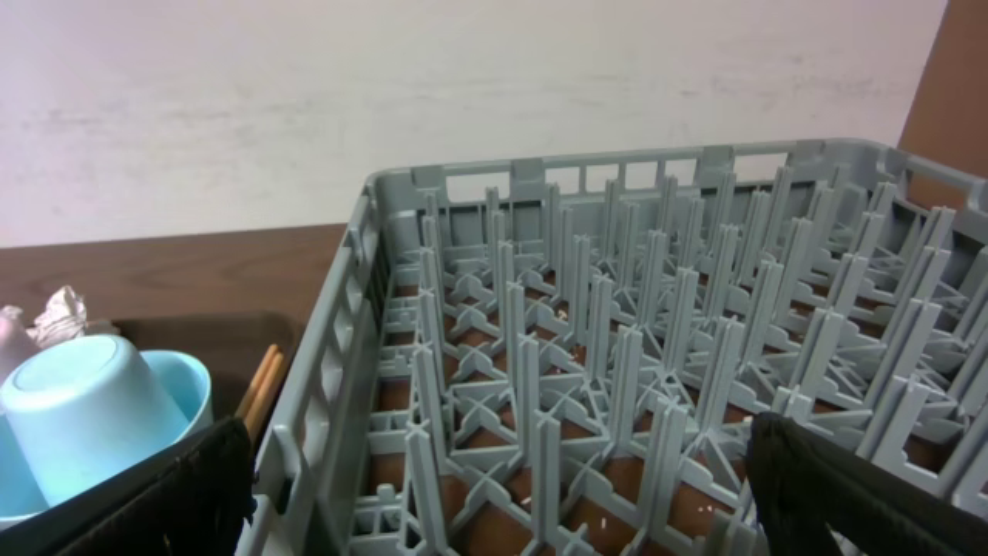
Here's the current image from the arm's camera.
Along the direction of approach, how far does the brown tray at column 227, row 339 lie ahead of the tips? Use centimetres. 28.1
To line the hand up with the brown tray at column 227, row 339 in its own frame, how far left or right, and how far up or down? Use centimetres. 21.9 left and 14.8 down
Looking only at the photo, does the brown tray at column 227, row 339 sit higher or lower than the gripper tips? higher
